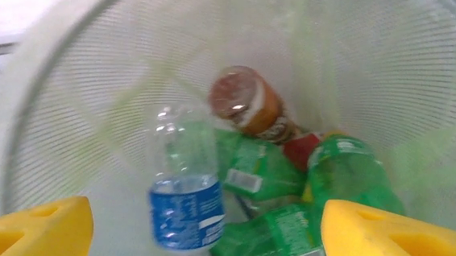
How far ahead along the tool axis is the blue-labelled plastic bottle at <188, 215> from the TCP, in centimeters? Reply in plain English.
The axial distance from the jaws to the blue-labelled plastic bottle at <188, 215> is 11 centimeters.
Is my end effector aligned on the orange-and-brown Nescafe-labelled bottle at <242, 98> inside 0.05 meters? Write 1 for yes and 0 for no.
0
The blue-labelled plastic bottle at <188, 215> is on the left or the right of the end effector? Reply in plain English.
The blue-labelled plastic bottle at <188, 215> lies to the gripper's left.
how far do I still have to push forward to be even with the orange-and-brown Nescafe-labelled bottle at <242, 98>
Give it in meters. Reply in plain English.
Along the gripper's pointing direction, the orange-and-brown Nescafe-labelled bottle at <242, 98> lies ahead of the fingertips by 0.19 meters.
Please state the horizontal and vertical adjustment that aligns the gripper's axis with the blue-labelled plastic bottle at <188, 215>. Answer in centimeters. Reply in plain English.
The in-plane displacement from the gripper axis to the blue-labelled plastic bottle at <188, 215> amounts to 2 centimeters left and 12 centimeters down.
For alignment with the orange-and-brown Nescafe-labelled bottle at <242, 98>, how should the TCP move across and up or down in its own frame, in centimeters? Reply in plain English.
In the end effector's frame, pointing the fingers straight at the orange-and-brown Nescafe-labelled bottle at <242, 98> calls for a shift of 3 centimeters right and 5 centimeters down.
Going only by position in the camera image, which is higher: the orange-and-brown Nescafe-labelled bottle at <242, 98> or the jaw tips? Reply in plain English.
In the camera image, the orange-and-brown Nescafe-labelled bottle at <242, 98> appears higher than the jaw tips.
